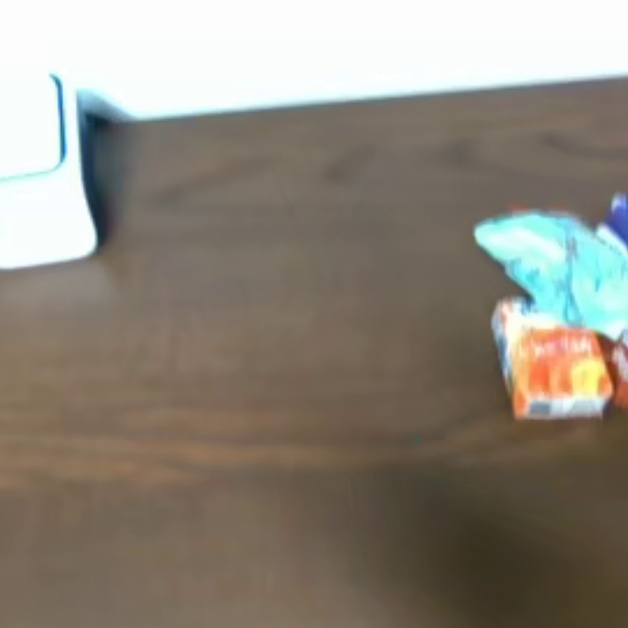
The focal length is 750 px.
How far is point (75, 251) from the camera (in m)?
0.545
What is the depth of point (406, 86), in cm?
61.3
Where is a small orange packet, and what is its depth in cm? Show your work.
Position in the image: (557, 376)
Edge pixels: (503, 369), (600, 346)
Size in pixels = sqrt((600 - 503)^2 + (369 - 346)^2) = 100 px
True size ≈ 5.6 cm
Depth = focal length * true size / size in pixels = 750 * 5.6 / 100 = 42.0 cm
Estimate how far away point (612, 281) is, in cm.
40.5
